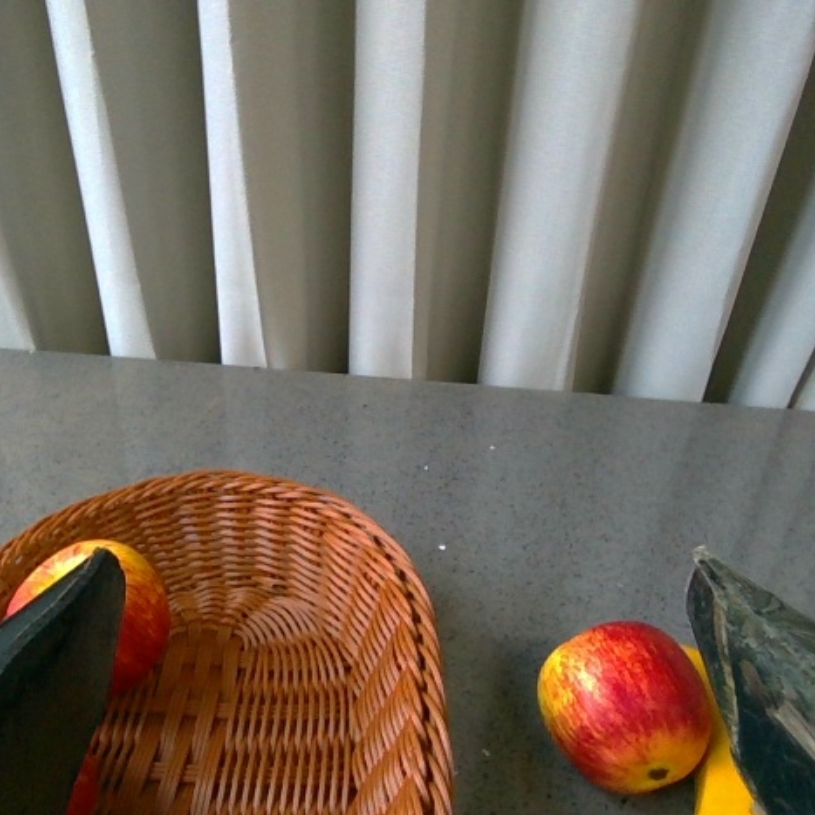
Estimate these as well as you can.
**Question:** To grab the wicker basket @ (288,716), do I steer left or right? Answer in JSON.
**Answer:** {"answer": "left"}

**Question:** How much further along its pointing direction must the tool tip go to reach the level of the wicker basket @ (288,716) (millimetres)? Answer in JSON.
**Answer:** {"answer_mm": 144}

